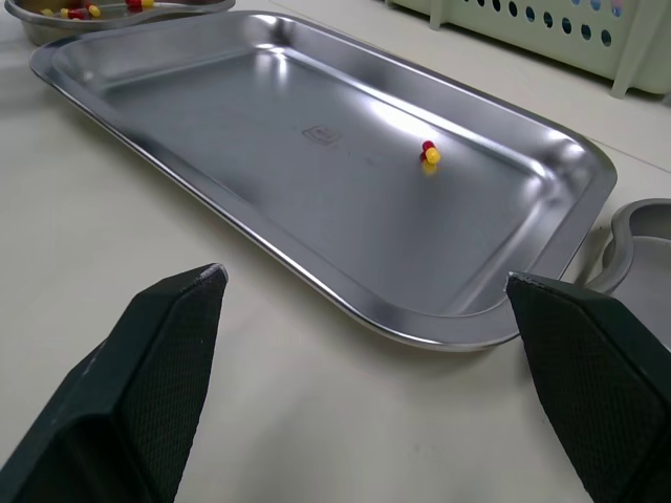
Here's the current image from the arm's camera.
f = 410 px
The 3D distance between the point at x=550, y=310 and the capsule at x=428, y=154 comes to 18.7 centimeters.
The distance from the point at x=118, y=101 to the point at x=460, y=292 is 23.2 centimeters.
From the viewpoint, the point at x=66, y=35 is farther than the point at x=299, y=318 by approximately 13.2 centimeters.
Looking through the camera, the capsule at x=428, y=154 is about 25.4 centimeters away.
From the lens, the point at x=118, y=101 is about 25.3 centimeters away.
